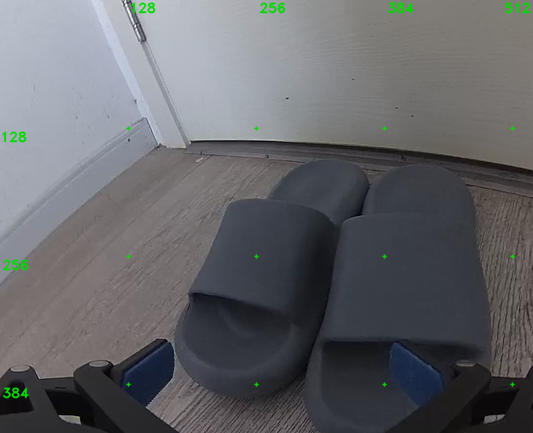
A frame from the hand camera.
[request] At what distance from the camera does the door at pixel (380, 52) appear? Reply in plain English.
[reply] Relative to the camera, the door at pixel (380, 52) sits at a depth of 34.7 cm.
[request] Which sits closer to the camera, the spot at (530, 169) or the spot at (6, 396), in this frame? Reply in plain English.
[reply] Comparing the spot at (530, 169) with the spot at (6, 396), the nearer to the camera is the spot at (6, 396).
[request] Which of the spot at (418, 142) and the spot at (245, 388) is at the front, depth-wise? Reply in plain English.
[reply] Of the spot at (418, 142) and the spot at (245, 388), the shallower in depth is the spot at (245, 388).
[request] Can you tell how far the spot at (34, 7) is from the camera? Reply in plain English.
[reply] Measured from the camera, the spot at (34, 7) is 46.3 cm away.
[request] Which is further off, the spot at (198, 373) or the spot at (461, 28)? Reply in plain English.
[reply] Between the spot at (461, 28) and the spot at (198, 373), the one that lies farther from the camera is the spot at (461, 28).
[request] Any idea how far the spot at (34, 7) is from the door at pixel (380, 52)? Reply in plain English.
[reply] In the real scene, the spot at (34, 7) and the door at pixel (380, 52) are separated by 57.8 cm, point to point.
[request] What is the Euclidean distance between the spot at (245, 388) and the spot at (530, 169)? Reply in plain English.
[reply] The spot at (245, 388) and the spot at (530, 169) are 33.0 cm apart.
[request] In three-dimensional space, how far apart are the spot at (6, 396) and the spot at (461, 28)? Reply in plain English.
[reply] The spot at (6, 396) and the spot at (461, 28) are 39.2 cm apart.
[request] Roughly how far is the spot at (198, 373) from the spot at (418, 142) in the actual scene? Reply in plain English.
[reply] A straight line from the spot at (198, 373) to the spot at (418, 142) would be 33.6 cm long.
